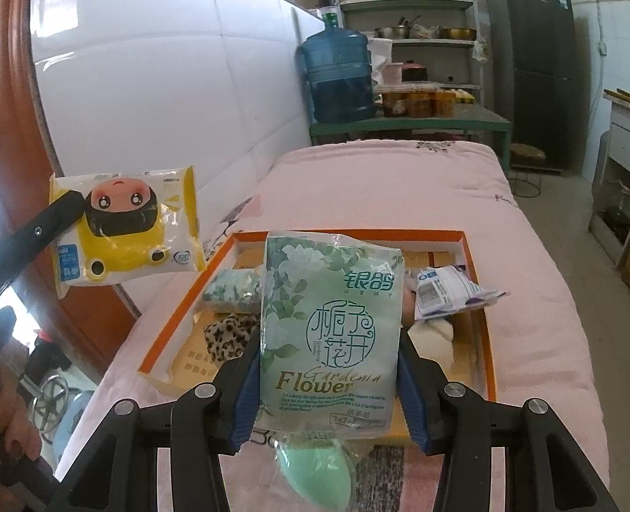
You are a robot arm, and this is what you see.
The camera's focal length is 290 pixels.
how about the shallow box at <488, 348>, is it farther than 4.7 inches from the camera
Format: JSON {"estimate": true}
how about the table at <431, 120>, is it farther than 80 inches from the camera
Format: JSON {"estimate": false}
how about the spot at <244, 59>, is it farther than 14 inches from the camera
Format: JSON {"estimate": true}
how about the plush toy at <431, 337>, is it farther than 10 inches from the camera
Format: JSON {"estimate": false}
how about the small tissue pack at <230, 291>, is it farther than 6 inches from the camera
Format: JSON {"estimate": true}
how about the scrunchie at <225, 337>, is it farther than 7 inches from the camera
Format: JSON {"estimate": true}
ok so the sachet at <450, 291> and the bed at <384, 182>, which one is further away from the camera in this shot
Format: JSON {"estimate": "bed"}
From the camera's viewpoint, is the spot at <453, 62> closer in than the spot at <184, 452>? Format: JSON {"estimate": false}
